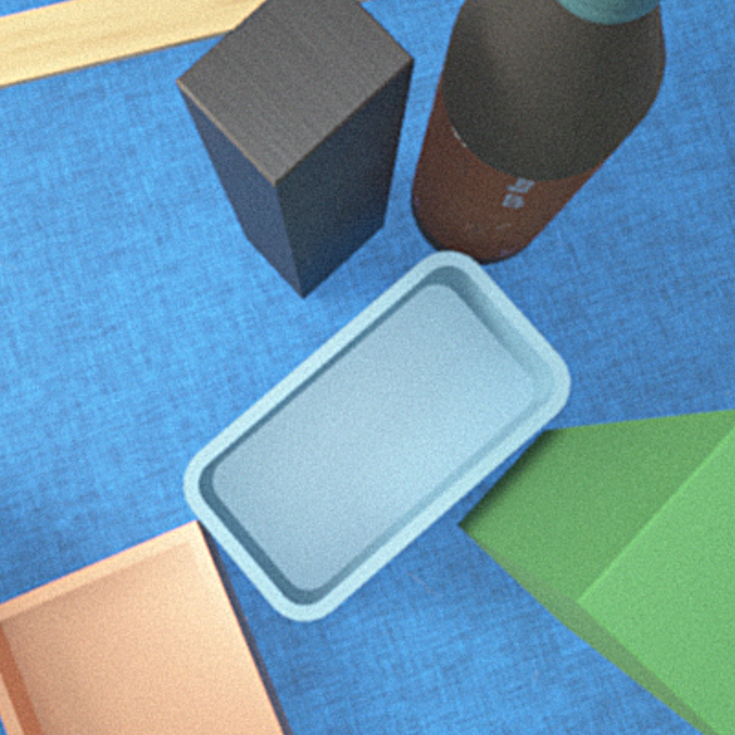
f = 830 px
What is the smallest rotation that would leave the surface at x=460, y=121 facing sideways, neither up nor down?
Roughly 0°.
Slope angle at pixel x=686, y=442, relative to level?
Roughly 90°.
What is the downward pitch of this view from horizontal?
Roughly 84°.
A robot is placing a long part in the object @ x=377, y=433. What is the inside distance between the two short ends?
Roughly 13.1cm.
